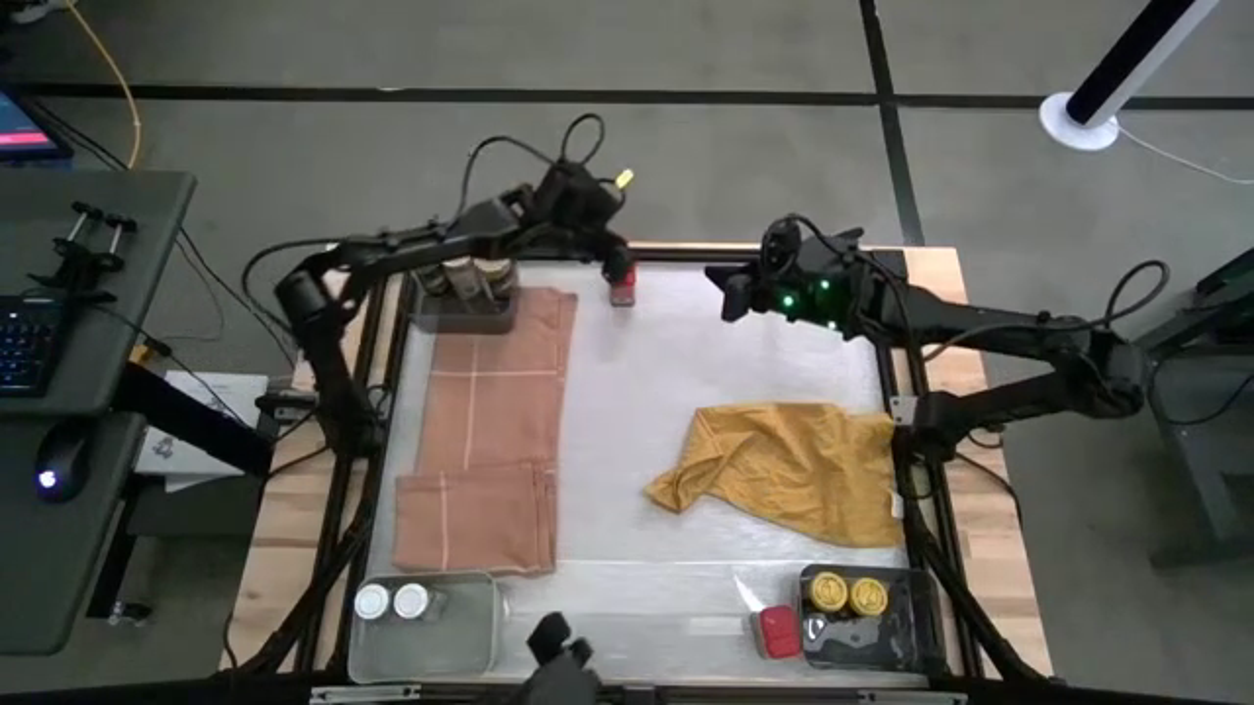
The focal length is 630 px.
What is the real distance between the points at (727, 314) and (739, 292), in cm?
3.2
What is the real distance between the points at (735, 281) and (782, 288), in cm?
7.6
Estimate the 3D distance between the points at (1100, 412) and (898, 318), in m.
0.24
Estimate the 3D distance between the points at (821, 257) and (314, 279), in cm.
58.5
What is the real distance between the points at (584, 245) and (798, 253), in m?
0.30
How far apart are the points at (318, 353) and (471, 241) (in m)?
0.23
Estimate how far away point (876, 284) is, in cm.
76.7
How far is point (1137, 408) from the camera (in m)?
0.68
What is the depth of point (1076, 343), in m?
0.66
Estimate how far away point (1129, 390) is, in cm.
66.9
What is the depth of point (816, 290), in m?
0.72
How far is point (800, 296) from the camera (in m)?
0.77
